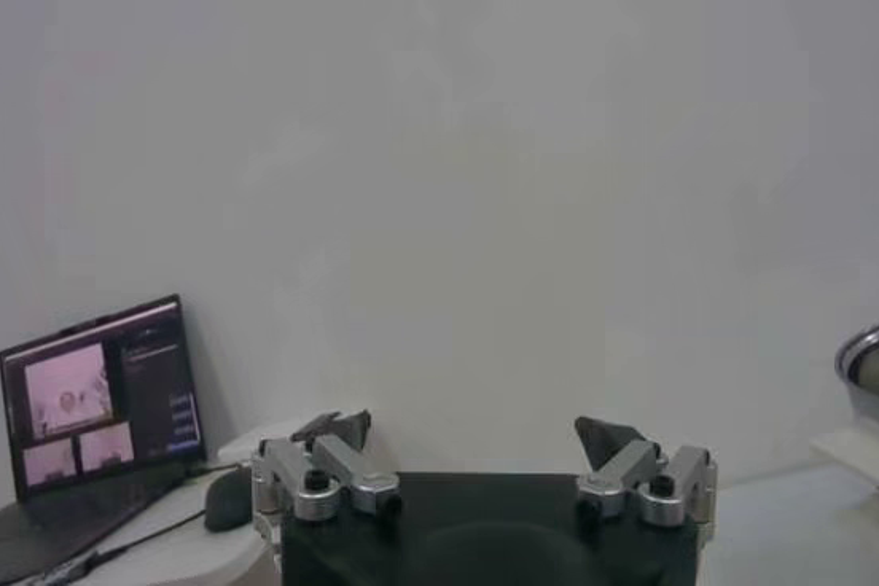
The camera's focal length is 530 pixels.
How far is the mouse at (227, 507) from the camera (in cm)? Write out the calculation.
True span ≈ 5.8 cm
Endpoints: (227, 473), (227, 529)
Span in the image = 529 − 473 = 56 px
Depth = focal length × true span ÷ span in the image = 530 × 5.8 ÷ 56 = 54.9 cm
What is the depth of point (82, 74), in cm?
80.9
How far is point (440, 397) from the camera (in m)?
0.741
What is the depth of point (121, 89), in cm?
79.8
